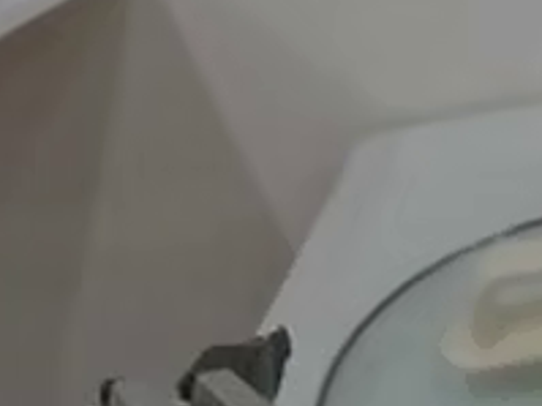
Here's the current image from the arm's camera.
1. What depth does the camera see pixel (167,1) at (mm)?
That's 796 mm.
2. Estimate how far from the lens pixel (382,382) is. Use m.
Looks like 0.468 m.
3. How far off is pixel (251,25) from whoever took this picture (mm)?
780 mm from the camera.
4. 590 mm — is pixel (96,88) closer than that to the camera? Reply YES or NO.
NO
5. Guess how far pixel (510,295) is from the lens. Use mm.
Looks like 394 mm.
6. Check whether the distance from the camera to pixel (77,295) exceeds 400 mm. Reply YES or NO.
YES
